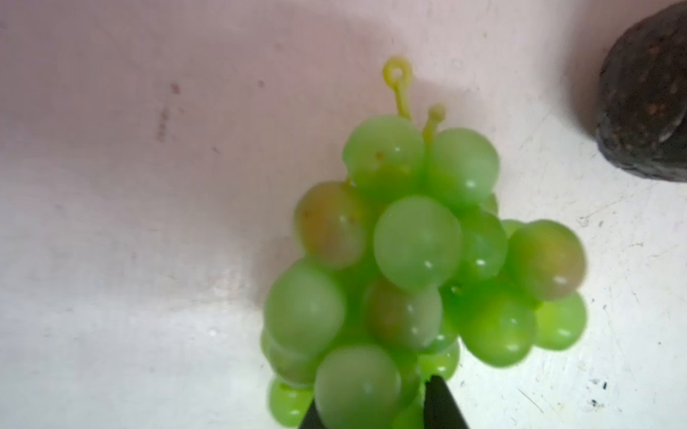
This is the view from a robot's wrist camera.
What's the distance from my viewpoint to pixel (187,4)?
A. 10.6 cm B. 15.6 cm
A
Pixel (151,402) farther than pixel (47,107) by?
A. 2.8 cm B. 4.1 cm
A
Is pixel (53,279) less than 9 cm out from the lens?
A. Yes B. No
B
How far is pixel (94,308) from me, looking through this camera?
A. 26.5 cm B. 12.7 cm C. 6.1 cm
B
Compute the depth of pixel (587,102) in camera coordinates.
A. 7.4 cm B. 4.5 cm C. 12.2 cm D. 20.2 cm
C
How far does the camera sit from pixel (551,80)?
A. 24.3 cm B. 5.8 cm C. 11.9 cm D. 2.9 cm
C
